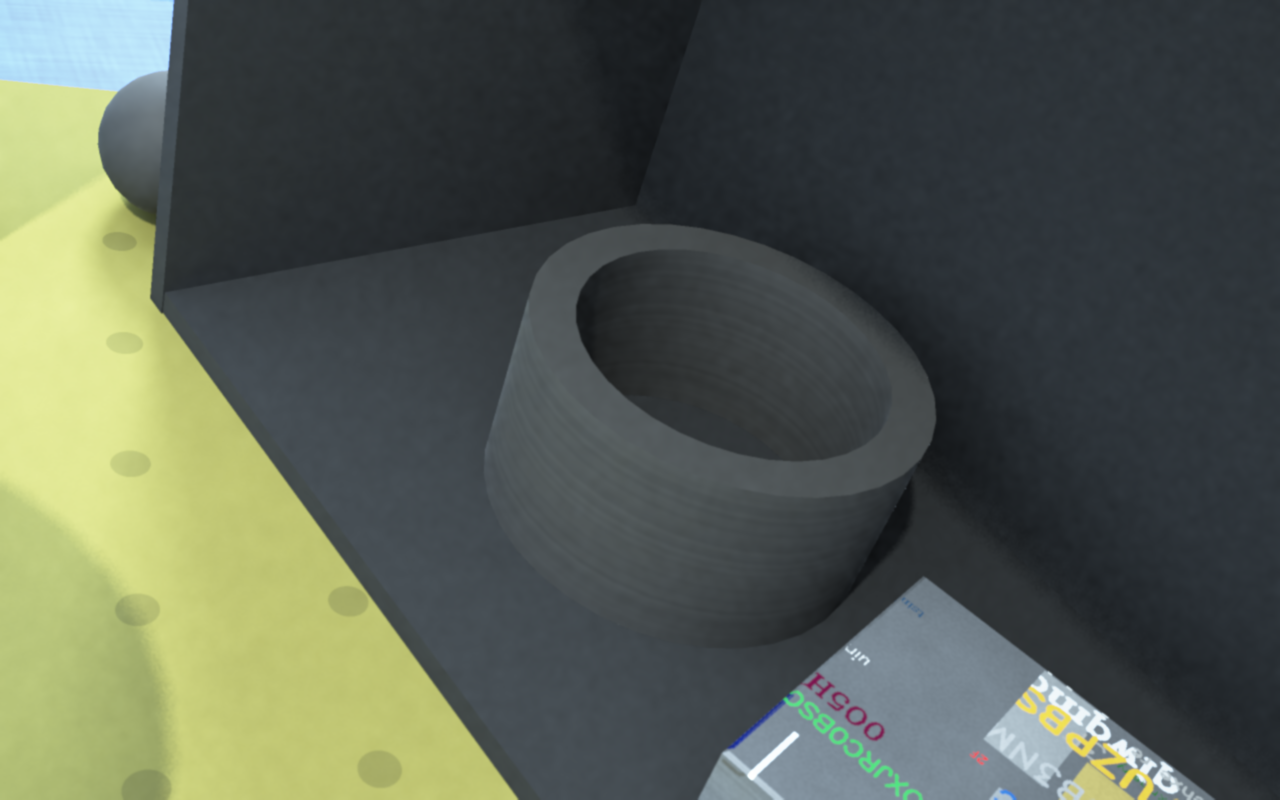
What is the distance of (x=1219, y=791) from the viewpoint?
0.323m

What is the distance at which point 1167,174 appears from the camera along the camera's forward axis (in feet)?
1.026

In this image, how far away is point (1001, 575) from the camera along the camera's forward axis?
14.20 inches

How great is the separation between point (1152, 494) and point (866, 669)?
99 mm

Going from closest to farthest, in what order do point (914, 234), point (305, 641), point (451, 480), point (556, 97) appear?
point (305, 641) < point (451, 480) < point (914, 234) < point (556, 97)

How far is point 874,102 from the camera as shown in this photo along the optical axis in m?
0.370

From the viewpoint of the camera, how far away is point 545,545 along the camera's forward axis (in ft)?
1.019

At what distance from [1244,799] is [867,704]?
0.112 metres

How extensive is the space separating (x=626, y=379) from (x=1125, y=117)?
0.455ft

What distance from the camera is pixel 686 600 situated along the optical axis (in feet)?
0.992

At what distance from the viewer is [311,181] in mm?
360

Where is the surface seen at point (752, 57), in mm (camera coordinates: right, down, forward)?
(32, -98, 399)

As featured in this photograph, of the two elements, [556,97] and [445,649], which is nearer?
[445,649]

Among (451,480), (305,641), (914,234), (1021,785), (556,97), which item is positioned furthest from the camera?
(556,97)

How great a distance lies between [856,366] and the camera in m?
0.343

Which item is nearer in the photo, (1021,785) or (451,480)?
(1021,785)

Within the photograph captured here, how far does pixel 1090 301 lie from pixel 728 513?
0.112 m

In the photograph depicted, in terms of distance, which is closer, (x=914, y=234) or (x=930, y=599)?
(x=930, y=599)

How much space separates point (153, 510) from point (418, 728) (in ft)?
0.259

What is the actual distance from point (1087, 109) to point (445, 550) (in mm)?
179

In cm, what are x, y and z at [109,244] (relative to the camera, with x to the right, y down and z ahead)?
(-14.2, -4.2, 37.3)

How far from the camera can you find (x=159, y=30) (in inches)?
18.38

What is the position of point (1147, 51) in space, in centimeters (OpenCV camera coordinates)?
(11.3, -7.7, 31.0)
